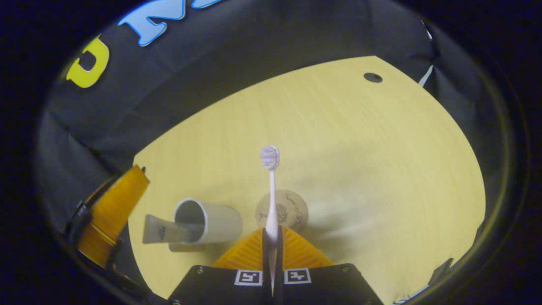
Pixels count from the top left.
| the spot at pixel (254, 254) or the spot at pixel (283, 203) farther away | the spot at pixel (283, 203) |
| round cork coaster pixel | (288, 208) |
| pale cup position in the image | (212, 222) |
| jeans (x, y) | no jeans in view |
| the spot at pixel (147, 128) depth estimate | 56.8 centimetres |
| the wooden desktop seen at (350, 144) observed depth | 28.1 centimetres |
